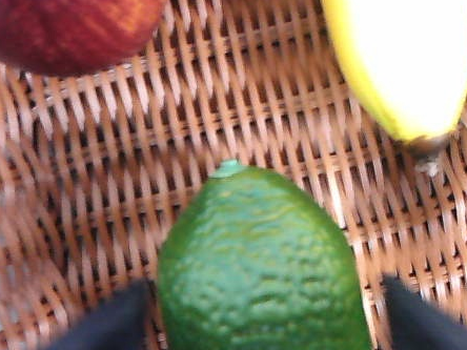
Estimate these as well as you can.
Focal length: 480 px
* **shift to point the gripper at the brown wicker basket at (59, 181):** left 0.07 meters / up 0.01 meters
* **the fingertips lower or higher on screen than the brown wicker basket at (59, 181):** lower
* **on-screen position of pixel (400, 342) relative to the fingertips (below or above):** below
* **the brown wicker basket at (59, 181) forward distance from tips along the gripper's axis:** 0.04 meters
